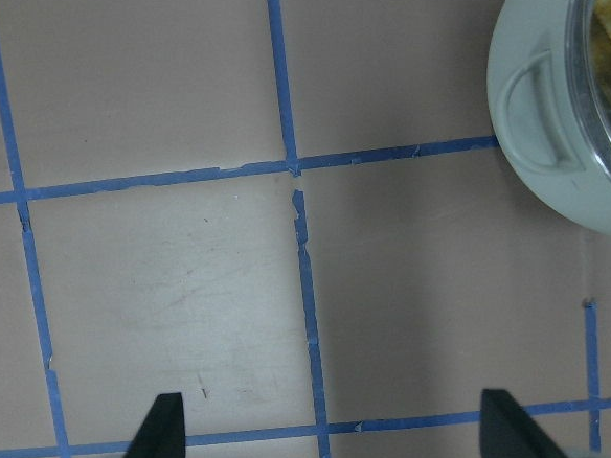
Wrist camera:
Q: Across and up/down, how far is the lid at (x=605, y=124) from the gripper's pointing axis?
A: The gripper should go 16.2 cm right and 10.2 cm up.
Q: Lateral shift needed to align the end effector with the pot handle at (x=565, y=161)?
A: For the pot handle at (x=565, y=161): 14.9 cm right.
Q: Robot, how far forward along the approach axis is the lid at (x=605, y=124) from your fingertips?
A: It's 12.2 cm.
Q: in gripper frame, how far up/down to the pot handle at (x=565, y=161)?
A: It's 8.2 cm up in the gripper's frame.
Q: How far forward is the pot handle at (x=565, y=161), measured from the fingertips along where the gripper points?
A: Approximately 13.7 cm.
